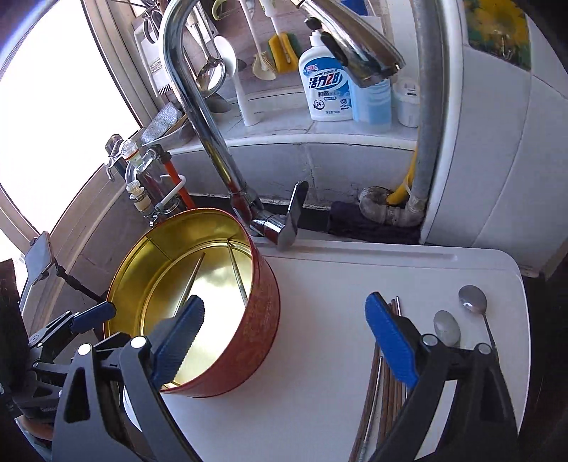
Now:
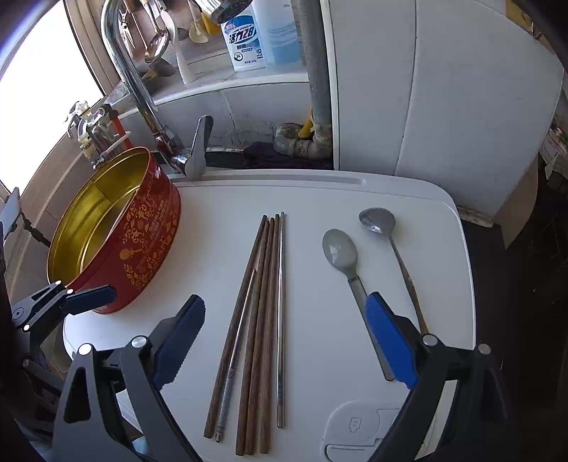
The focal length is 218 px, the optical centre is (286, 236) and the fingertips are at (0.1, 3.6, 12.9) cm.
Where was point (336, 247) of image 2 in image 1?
[444, 328]
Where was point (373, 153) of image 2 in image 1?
[460, 227]
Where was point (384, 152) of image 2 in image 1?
[469, 226]
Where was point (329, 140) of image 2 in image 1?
[422, 212]
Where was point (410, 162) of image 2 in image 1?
[489, 234]
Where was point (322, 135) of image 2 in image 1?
[417, 207]
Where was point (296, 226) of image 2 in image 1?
[409, 308]
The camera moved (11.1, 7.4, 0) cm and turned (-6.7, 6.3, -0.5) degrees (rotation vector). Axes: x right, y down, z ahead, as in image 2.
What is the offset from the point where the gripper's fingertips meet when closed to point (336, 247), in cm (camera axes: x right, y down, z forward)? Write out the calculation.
In image 1: (444, 328)
Lens distortion: too large to triangulate
Depth by eye ≈ 21.7 cm
Right of the camera = (x - centre x) · depth / focal length = (336 - 286) · 21.7 / 218 = 5.0 cm
Down from the camera = (y - centre y) · depth / focal length = (247 - 236) · 21.7 / 218 = 1.1 cm
Offset = (right, down, depth) - fingertips = (5.0, 1.1, 21.7) - (0.1, 3.6, 12.9) = (4.9, -2.5, 8.8) cm
Would the fingertips close on that exact spot? no
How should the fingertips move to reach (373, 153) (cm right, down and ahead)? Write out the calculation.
In image 1: (460, 227)
Lens distortion: too large to triangulate
Depth by eye ≈ 26.8 cm
Right of the camera ≈ 12.0 cm
Down from the camera ≈ -11.4 cm
Offset = (right, down, depth) - fingertips = (12.0, -11.4, 26.8) - (0.1, 3.6, 12.9) = (11.9, -15.0, 13.9) cm
Would the fingertips close on that exact spot? no
